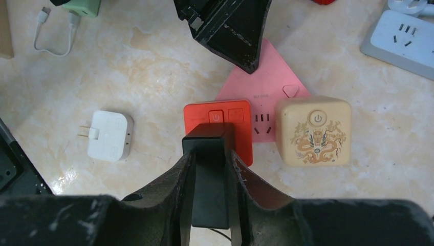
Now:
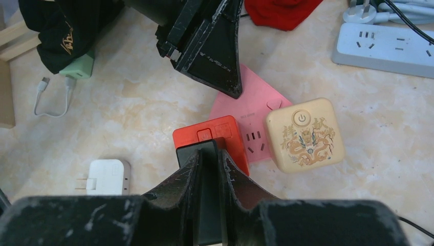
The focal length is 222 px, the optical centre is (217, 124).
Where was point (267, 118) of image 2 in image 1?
[283, 111]
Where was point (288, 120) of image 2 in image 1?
[303, 117]
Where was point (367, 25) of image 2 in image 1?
[411, 17]
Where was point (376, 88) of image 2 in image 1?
[396, 89]
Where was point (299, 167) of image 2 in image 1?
[302, 164]
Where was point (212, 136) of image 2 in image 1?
[223, 119]
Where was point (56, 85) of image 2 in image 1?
[57, 19]
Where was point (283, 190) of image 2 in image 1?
[278, 171]
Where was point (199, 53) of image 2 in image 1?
[223, 25]
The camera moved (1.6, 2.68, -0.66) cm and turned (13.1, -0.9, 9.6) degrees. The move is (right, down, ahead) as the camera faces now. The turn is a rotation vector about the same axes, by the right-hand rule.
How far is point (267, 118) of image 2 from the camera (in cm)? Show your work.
In image 1: (283, 111)
Lens distortion: small
With the camera's turn undone = (283, 111) rotated by (-13.1, 0.9, -9.6) degrees = (288, 151)
Disparity in y = 151 - 118 = 33 px
Pixels from centre = 151 - 124 = 27 px
Depth = (focal length × move down - pixels from centre × move ahead) / disparity = (222 × 2.68 - 27 × (-0.66)) / 33 = (594.96 - (-17.82)) / 33 = 612.78 / 33 = 18.6 cm
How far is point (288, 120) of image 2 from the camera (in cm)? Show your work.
In image 1: (303, 117)
Lens distortion: small
With the camera's turn undone = (303, 117) rotated by (-13.1, 0.9, -9.6) degrees = (310, 153)
Disparity in y = 153 - 120 = 33 px
Pixels from centre = 153 - 124 = 29 px
Depth = (focal length × move down - pixels from centre × move ahead) / disparity = (222 × 2.68 - 29 × (-0.66)) / 33 = (594.96 - (-19.14)) / 33 = 614.1 / 33 = 18.6 cm
